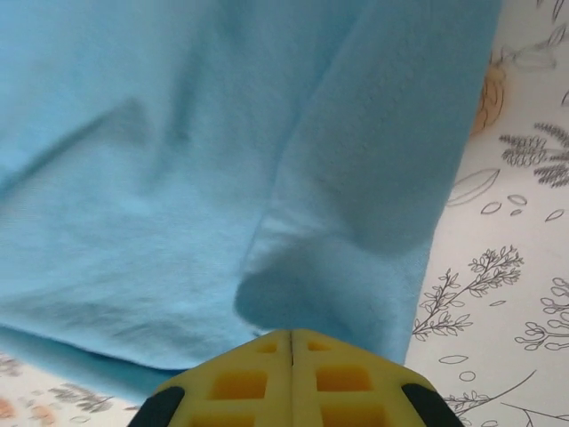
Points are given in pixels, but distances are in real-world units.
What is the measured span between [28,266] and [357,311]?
126 mm

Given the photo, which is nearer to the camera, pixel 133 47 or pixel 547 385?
pixel 133 47

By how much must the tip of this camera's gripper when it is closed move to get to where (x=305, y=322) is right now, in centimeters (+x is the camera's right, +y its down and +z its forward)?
(0.6, 0.5, 3.6)

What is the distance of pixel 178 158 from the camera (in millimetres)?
125

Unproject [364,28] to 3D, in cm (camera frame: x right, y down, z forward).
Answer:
(2.3, -5.4, 10.1)

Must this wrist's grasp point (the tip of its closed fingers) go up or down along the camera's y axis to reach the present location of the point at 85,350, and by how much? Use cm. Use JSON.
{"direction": "down", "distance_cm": 2.3}

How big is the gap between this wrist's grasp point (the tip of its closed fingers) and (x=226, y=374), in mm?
27

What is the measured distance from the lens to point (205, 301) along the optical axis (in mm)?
144

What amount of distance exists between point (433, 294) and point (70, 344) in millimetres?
151

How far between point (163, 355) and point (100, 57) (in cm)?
11.7

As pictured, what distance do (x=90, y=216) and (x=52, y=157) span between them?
0.081 ft

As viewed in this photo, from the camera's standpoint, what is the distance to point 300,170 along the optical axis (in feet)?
0.376

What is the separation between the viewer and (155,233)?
0.446 feet

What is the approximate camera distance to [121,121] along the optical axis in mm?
120

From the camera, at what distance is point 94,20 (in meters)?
0.113

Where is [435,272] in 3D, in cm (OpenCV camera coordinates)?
(5.7, 2.3, 13.2)

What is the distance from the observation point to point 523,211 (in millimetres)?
120

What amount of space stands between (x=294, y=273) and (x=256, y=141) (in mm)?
49

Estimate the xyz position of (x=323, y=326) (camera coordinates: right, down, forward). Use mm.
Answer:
(13, 42, 128)

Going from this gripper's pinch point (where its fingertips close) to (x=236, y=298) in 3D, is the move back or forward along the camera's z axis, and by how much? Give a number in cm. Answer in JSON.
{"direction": "forward", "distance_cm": 4.3}

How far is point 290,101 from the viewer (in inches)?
4.54

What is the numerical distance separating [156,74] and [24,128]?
0.187 ft

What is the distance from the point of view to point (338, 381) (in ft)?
0.235

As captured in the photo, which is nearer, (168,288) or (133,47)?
(133,47)
